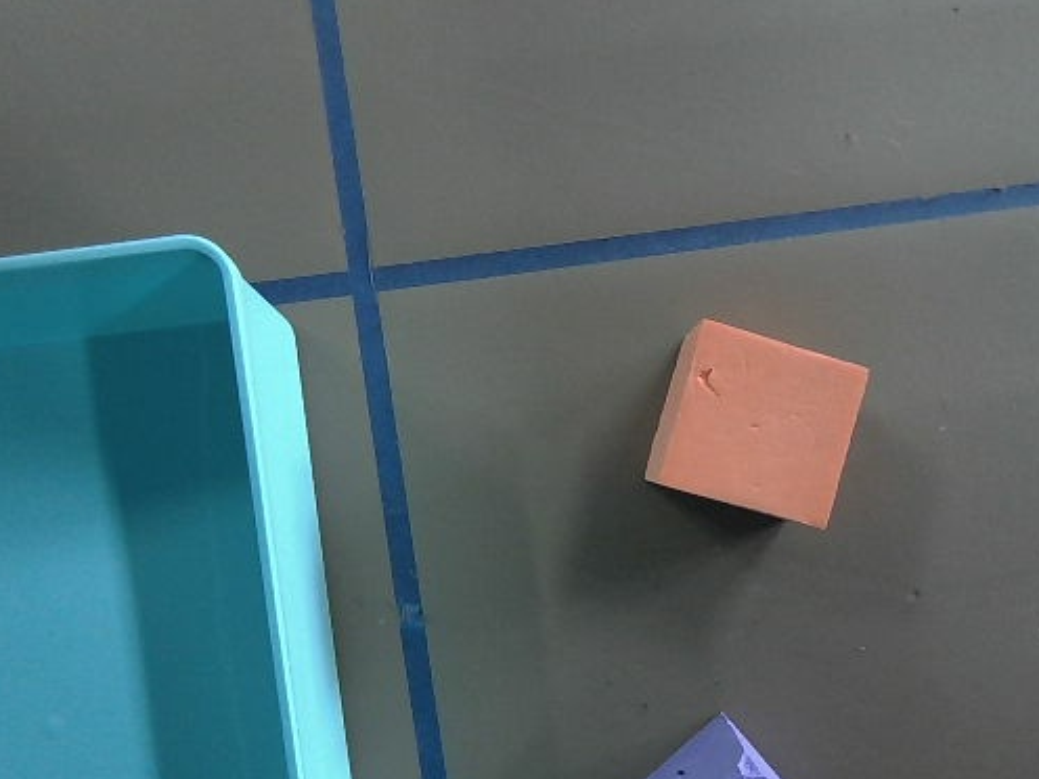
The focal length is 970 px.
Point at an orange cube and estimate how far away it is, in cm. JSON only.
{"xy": [757, 424], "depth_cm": 34.3}
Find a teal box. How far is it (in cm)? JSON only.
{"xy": [130, 593], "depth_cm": 38.1}
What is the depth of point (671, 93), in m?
0.400
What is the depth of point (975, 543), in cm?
40.8
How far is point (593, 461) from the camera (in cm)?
39.7
